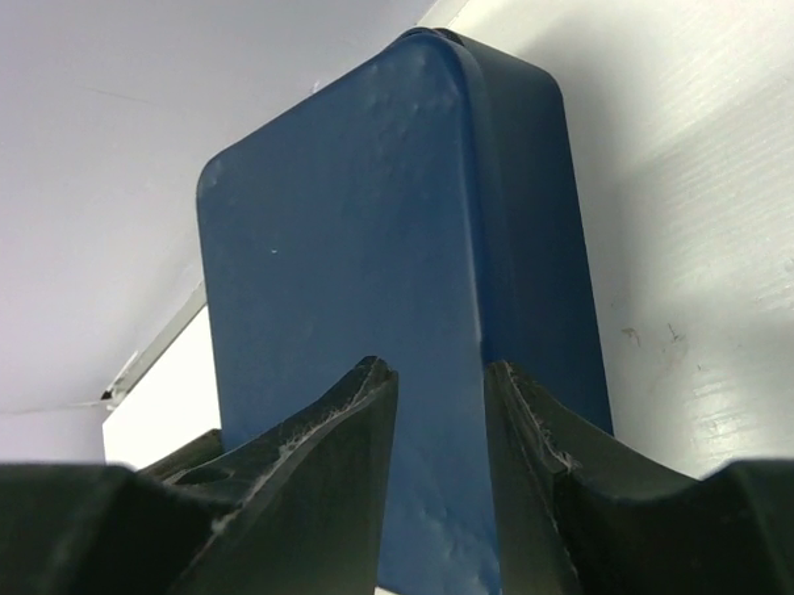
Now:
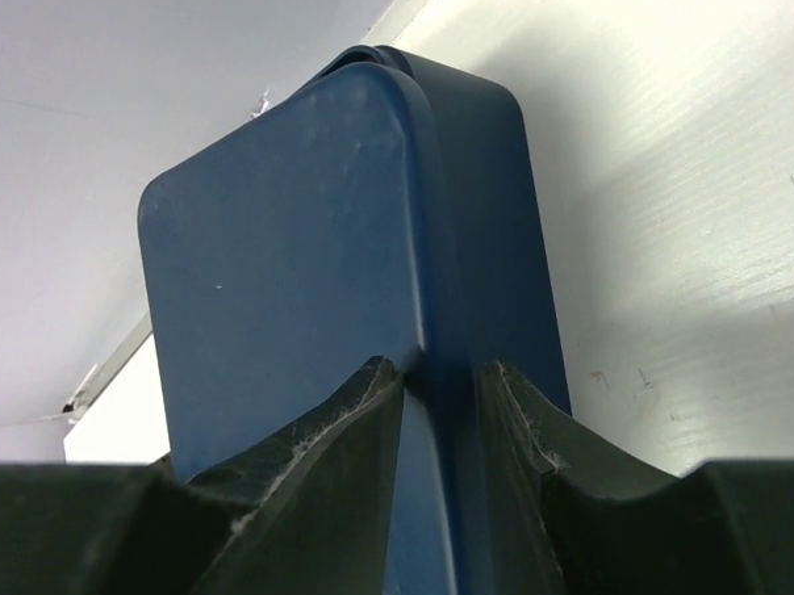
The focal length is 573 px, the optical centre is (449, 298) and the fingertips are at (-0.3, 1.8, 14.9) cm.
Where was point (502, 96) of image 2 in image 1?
[545, 79]
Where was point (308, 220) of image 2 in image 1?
[367, 183]
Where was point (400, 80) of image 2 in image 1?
[456, 48]
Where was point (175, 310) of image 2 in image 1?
[231, 279]
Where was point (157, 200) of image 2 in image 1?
[216, 175]
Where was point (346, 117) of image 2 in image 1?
[405, 82]
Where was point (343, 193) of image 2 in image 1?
[400, 152]
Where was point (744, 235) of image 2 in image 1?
[768, 228]
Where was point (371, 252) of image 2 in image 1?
[425, 209]
